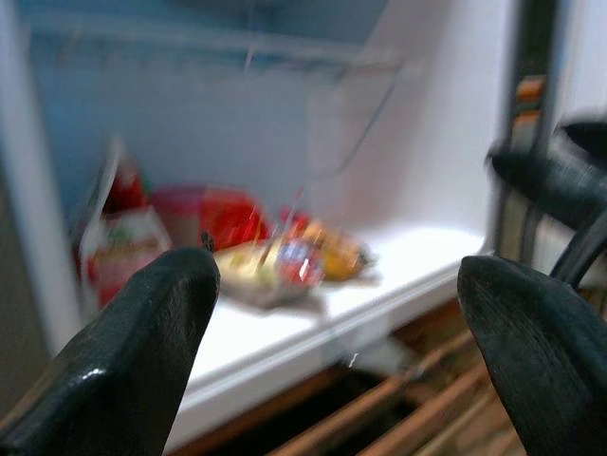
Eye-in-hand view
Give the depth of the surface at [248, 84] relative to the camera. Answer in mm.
394
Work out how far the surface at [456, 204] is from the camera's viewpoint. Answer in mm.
394
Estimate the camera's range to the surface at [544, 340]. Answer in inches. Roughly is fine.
3
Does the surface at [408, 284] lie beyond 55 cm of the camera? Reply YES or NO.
NO
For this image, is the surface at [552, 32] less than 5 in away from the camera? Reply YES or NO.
NO
